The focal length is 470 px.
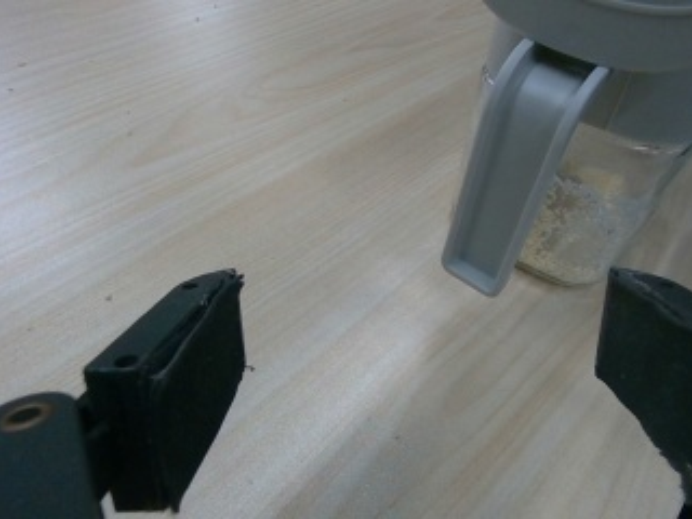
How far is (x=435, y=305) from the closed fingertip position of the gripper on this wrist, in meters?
0.061

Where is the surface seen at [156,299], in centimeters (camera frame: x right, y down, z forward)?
(-6.5, 1.4, 16.8)

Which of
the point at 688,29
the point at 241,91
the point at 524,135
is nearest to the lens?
the point at 688,29

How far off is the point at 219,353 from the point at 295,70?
23.6 centimetres

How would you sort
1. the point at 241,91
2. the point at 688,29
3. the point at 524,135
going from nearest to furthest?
the point at 688,29 → the point at 524,135 → the point at 241,91

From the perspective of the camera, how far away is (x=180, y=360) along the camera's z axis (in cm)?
7.1

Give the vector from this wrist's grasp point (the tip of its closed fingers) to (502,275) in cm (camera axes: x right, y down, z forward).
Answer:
(2.9, -0.1, 2.9)

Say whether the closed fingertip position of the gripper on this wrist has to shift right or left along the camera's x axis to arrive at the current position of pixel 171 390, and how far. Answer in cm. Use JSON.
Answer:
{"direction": "left", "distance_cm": 4.4}

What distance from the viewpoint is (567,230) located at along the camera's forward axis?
0.517ft

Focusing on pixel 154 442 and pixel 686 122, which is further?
pixel 686 122

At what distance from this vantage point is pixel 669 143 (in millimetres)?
125

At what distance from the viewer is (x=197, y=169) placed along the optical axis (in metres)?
0.215

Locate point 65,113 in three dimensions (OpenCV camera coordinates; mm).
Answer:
(-139, -73, 243)

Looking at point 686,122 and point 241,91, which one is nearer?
point 686,122

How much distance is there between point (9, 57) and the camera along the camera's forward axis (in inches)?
11.02

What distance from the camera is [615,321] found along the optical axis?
88 millimetres

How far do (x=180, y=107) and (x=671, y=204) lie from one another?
249 mm

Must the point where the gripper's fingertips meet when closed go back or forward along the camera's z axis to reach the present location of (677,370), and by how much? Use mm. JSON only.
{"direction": "back", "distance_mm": 41}

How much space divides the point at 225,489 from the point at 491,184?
0.111 m

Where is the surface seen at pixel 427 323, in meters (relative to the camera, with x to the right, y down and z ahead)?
(0.029, 0.023, 0.164)

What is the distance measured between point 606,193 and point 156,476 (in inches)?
5.67

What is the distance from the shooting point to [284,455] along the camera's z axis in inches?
5.30

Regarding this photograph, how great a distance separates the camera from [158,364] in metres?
0.068

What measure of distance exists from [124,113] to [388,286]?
0.168 metres

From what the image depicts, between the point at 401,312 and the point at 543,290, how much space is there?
57 mm

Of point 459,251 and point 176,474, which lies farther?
point 459,251

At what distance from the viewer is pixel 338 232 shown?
0.630ft
